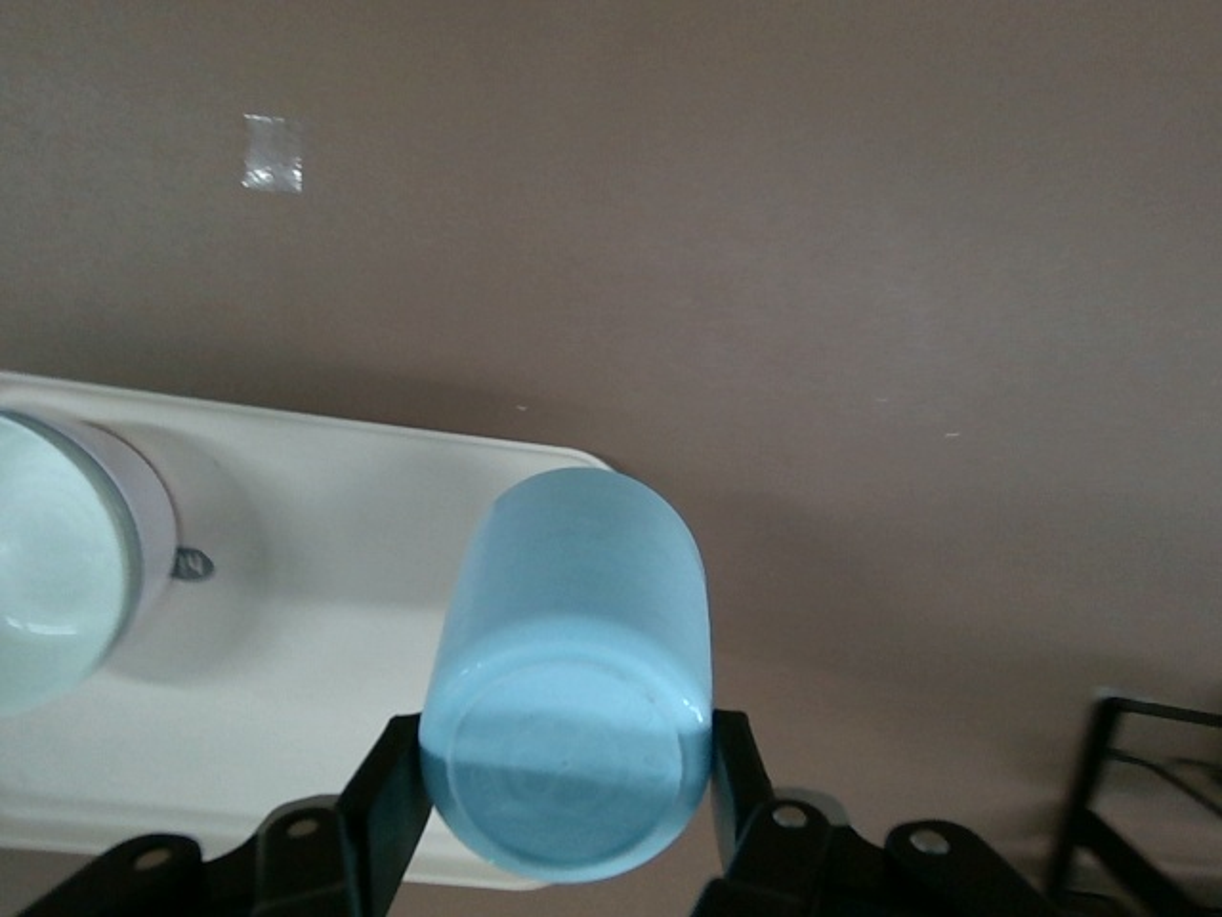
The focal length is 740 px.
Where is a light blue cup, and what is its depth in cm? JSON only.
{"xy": [566, 721], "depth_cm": 14.0}
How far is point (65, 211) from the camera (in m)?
0.307
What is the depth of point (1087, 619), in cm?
36.2
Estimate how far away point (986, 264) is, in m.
0.330
